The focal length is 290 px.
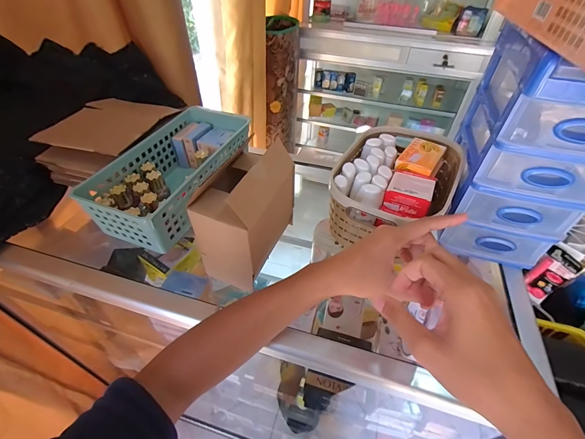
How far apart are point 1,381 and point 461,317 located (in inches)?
36.11

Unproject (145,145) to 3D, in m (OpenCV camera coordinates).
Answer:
(-0.246, -0.123, 0.490)

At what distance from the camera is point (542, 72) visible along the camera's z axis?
0.272 metres

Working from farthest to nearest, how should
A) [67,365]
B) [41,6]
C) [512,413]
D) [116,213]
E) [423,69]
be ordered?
[423,69] → [67,365] → [41,6] → [116,213] → [512,413]

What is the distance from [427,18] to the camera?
1.531 m

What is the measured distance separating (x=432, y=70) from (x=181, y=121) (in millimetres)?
1343

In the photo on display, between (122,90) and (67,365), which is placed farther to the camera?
(67,365)

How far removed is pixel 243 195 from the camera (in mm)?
305

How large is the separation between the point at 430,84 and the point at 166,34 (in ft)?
4.534

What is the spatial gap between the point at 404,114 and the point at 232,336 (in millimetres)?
1714

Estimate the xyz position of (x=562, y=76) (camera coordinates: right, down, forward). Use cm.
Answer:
(24.6, -13.0, 26.7)

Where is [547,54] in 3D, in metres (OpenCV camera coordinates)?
(0.233, -0.150, 0.267)

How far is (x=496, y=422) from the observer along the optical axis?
0.177 metres

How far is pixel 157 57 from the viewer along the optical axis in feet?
2.148

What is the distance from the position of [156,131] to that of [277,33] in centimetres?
99.6

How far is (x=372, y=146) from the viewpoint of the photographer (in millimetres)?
470

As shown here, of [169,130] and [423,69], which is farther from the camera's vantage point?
[423,69]

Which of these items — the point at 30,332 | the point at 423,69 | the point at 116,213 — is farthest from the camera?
the point at 423,69

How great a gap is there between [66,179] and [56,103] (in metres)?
0.217

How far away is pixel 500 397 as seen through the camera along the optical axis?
0.573ft

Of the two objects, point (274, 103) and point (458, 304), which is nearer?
point (458, 304)

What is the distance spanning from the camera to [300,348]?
1.143 feet

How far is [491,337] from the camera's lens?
0.600ft
